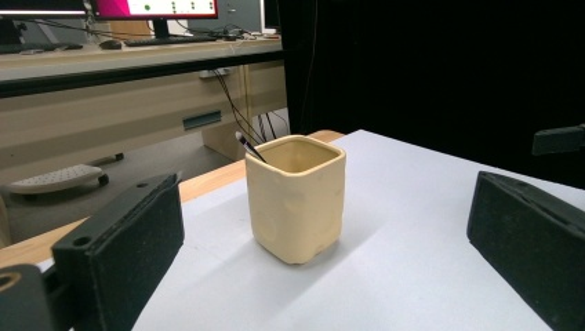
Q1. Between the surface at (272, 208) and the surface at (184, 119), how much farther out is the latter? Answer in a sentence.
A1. The front-to-back separation from the surface at (272, 208) back to the surface at (184, 119) is 4.0 ft.

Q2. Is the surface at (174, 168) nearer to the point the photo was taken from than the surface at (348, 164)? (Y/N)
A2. N

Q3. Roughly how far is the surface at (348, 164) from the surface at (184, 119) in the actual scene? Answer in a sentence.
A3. Taking depth into account, the surface at (348, 164) and the surface at (184, 119) are 3.9 ft apart.

